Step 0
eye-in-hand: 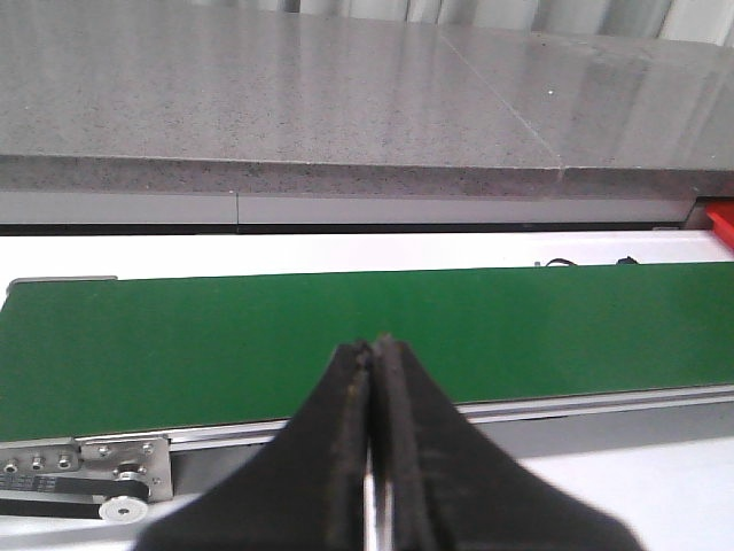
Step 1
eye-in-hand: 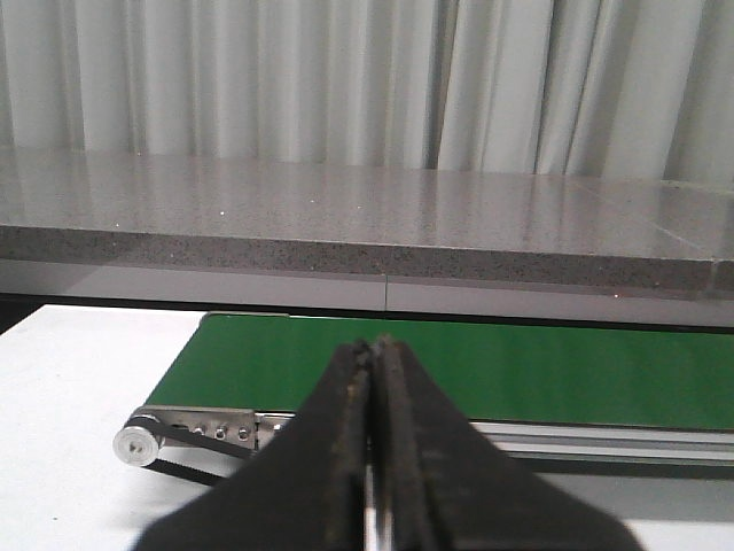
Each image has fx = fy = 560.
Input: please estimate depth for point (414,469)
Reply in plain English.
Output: Relative to the camera, point (414,469) sits at a depth of 72 millimetres.
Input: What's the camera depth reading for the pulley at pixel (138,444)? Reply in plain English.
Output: Seen from the camera, the pulley at pixel (138,444) lies at a depth of 345 millimetres.
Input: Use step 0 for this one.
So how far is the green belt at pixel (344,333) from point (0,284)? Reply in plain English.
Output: distance from the green belt at pixel (344,333) to point (0,284) is roughly 347 millimetres
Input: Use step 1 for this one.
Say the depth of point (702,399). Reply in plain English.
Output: The picture puts point (702,399) at a depth of 400 millimetres.
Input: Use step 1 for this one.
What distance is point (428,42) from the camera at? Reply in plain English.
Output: The estimated depth of point (428,42) from the camera is 1214 millimetres.
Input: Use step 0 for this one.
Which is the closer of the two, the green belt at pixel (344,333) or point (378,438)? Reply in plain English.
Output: Between point (378,438) and the green belt at pixel (344,333), the nearer to the camera turns out to be point (378,438).
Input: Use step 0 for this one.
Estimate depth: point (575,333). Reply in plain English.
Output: Relative to the camera, point (575,333) sits at a depth of 460 millimetres.
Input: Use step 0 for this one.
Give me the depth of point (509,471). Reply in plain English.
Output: The picture puts point (509,471) at a depth of 71 millimetres.
